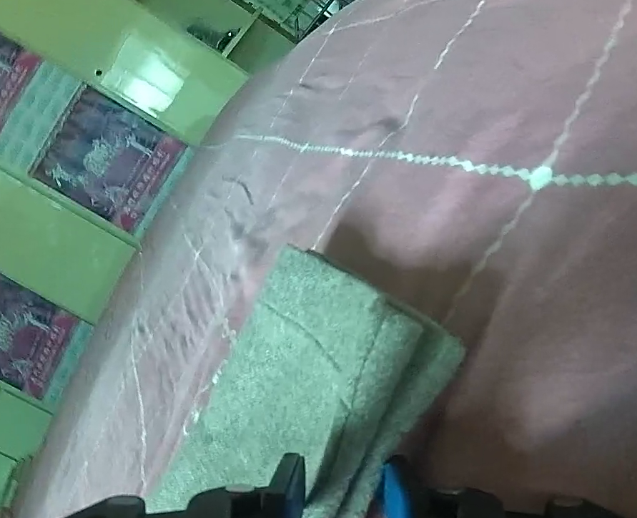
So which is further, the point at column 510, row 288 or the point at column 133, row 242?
the point at column 133, row 242
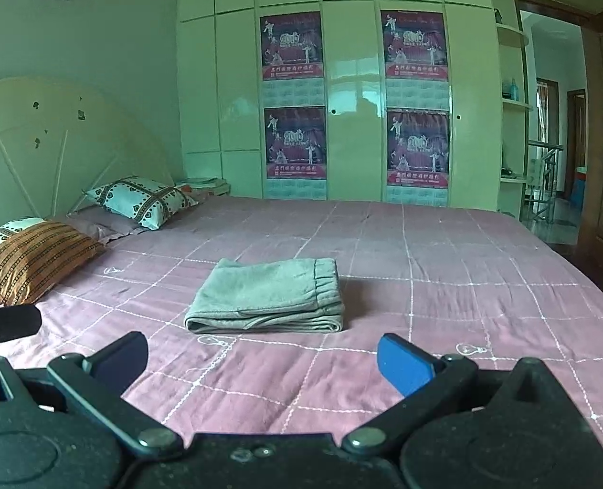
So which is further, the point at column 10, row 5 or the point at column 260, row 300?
the point at column 10, row 5
